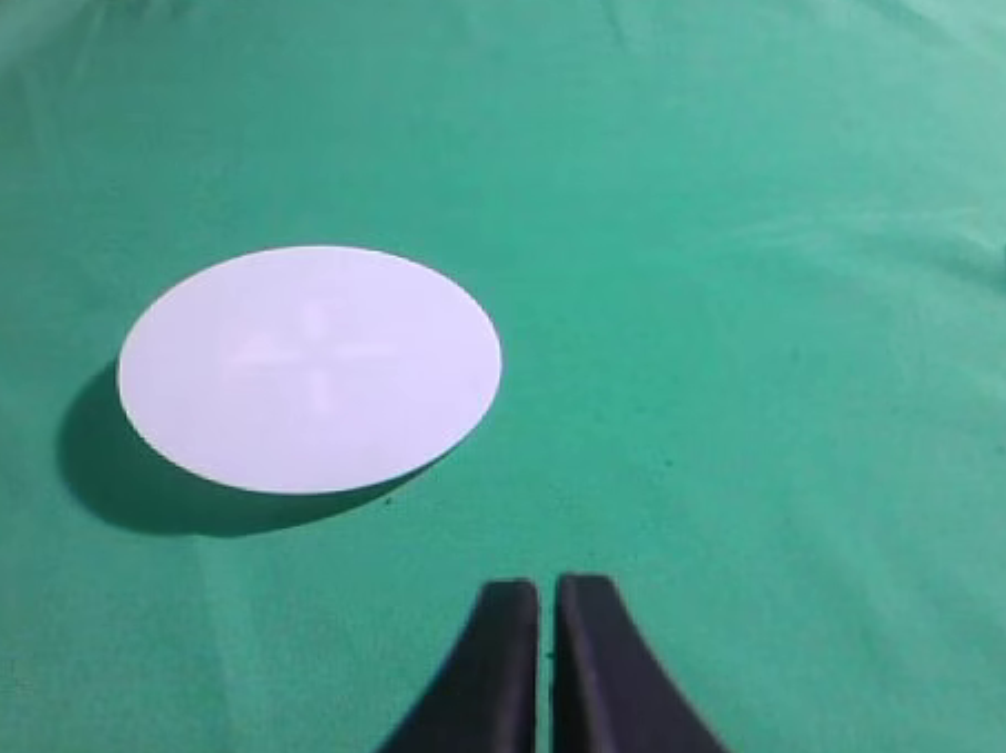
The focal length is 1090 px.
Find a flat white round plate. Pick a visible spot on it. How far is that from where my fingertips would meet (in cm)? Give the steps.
Where the fingertips would meet: at (551, 660), depth ≈ 12.0 cm
Flat white round plate: at (309, 365), depth ≈ 34.5 cm
Ahead = object depth - fingertip depth = 34.5 - 12.0 = 22.5 cm
Right of the fingertips ≈ -7.2 cm
Down from the fingertips ≈ -3.4 cm
Total distance = sqrt(ahead^2 + right^2 + down^2) = sqrt(22.5^2 + (-7.2)^2 + (-3.4)^2) = 23.9 cm
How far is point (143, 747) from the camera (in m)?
0.250
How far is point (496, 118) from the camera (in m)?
0.483
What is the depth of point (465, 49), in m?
0.543
